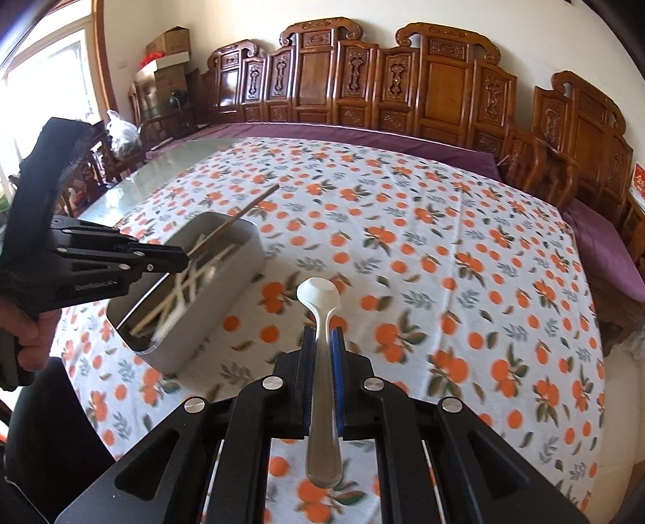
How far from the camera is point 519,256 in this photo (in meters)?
0.318

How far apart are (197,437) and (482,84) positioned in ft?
4.541

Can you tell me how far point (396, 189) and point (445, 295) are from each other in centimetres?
25.6

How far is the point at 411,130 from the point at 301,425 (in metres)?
1.309

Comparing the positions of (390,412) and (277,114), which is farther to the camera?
(277,114)

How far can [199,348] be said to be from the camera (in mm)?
242

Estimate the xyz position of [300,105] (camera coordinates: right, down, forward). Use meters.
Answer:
(-0.129, -0.925, 1.272)

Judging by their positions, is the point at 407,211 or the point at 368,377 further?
the point at 407,211

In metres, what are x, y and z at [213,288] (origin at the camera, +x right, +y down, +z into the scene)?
(-0.113, 0.026, 0.244)

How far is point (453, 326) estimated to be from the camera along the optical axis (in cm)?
24.7

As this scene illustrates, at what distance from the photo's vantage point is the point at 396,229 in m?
0.370

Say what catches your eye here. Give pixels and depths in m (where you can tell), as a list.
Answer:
- brown chopstick (251,206)
- white spoon (318,295): 0.154 m
- purple-cushioned bench (606,242)
- grey box (242,275): 0.287 m

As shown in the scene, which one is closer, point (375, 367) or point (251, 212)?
point (375, 367)

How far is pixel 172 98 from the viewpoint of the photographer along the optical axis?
1321 millimetres

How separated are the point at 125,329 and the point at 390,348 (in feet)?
0.994

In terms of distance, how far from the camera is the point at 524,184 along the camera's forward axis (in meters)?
0.556

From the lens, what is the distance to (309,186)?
478 millimetres

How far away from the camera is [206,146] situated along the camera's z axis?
0.789m
